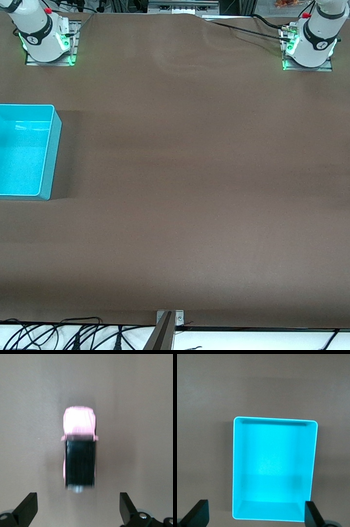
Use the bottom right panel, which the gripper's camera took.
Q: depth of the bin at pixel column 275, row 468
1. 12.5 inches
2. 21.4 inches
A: 2. 21.4 inches
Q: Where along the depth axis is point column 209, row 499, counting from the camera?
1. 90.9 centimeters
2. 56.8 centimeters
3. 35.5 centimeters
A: 2. 56.8 centimeters
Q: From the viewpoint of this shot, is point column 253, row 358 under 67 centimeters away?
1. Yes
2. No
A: 1. Yes
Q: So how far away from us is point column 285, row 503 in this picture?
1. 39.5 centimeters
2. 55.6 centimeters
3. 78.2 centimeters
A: 2. 55.6 centimeters
